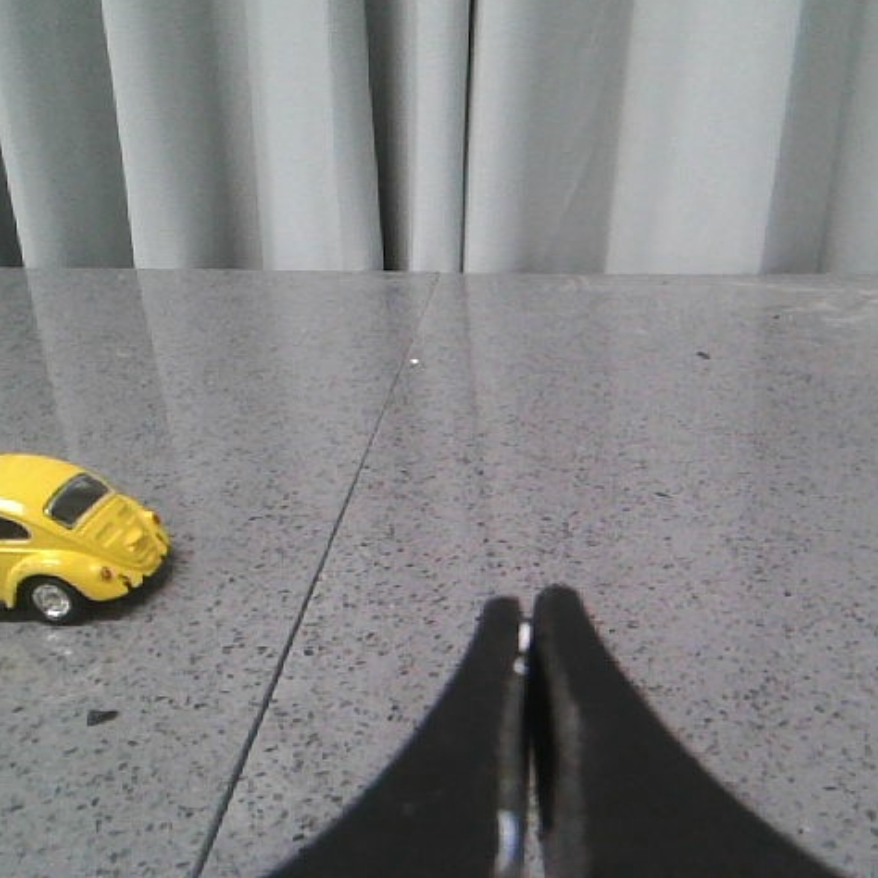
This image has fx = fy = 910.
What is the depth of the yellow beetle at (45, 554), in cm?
28.7
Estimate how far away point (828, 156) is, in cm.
66.2
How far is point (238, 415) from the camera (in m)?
0.43
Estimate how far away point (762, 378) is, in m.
0.48
